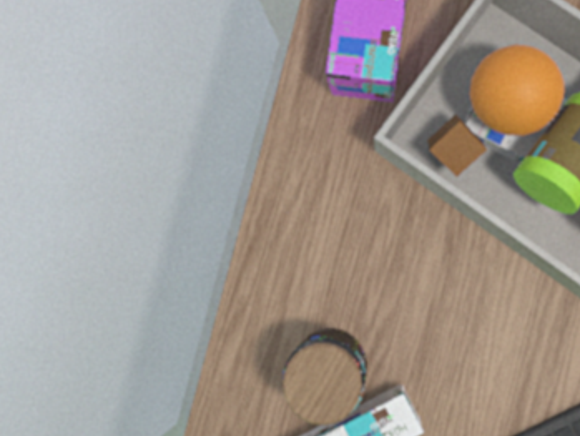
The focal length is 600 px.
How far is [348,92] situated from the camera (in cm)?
60.1

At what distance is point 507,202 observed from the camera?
1.922ft

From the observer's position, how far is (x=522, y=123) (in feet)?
1.65

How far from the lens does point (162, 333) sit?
123.0 centimetres

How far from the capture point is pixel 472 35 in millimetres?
601

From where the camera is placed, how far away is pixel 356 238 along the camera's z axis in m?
0.61

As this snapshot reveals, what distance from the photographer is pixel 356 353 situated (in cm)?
52.9

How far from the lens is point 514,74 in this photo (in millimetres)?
488
